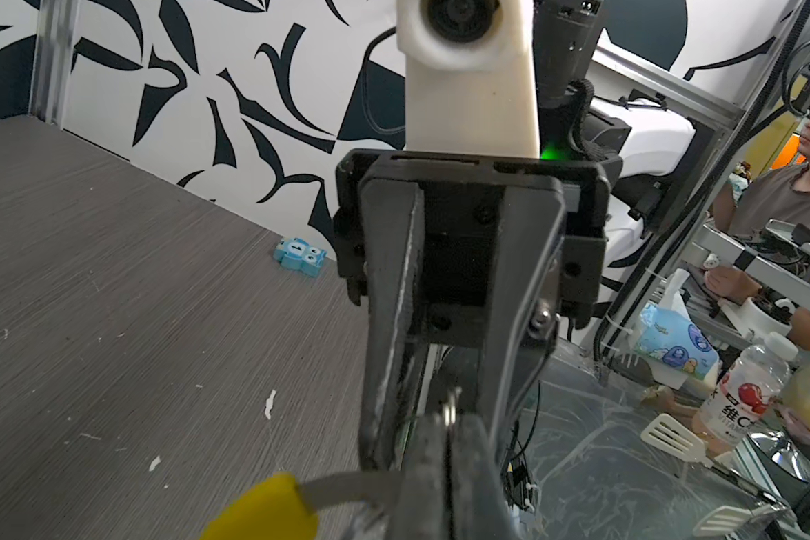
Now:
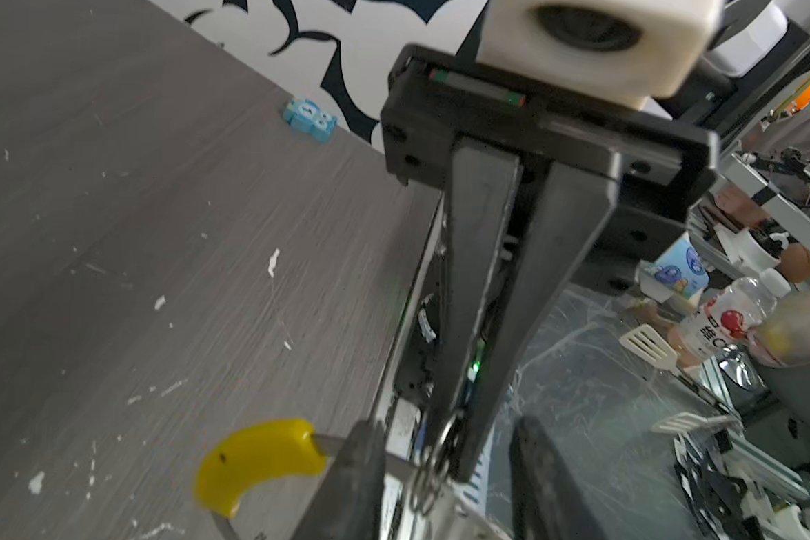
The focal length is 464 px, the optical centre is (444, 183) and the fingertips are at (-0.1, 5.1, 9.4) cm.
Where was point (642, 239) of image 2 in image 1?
[576, 273]
